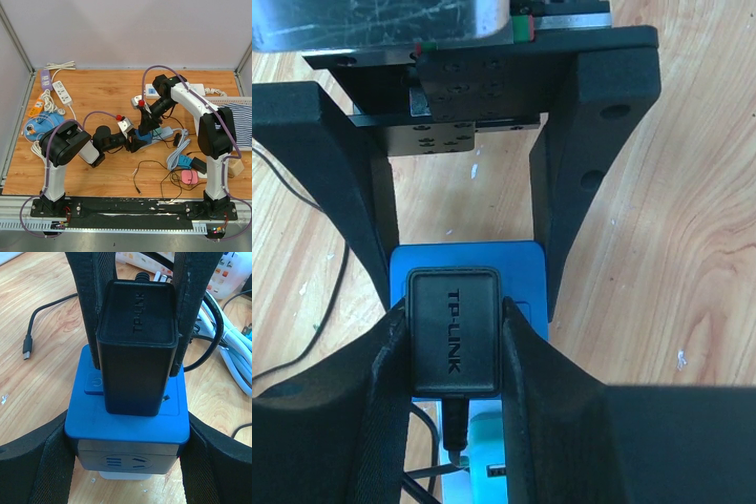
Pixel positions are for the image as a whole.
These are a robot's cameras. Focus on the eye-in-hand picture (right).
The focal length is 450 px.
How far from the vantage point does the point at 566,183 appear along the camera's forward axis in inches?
5.80

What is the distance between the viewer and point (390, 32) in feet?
0.21

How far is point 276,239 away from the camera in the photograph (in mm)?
271

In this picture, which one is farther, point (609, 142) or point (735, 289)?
point (735, 289)

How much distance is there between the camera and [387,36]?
6.4cm

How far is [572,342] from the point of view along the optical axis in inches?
9.87

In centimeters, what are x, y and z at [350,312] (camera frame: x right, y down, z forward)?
(-9.2, 3.6, 26.4)

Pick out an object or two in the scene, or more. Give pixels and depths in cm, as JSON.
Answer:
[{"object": "black plug", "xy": [452, 316], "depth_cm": 12.0}]

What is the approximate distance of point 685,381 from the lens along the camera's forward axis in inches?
9.61

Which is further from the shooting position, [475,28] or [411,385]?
[411,385]

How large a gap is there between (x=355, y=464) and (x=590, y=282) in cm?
19.6

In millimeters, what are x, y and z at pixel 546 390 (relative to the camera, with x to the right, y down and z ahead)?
(7, 23, 77)

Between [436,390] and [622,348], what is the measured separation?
0.15 metres

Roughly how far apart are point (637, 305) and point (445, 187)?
125mm

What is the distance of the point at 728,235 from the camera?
0.25 m

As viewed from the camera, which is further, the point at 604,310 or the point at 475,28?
the point at 604,310

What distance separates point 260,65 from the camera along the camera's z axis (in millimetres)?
279

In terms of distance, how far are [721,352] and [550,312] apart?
0.350ft
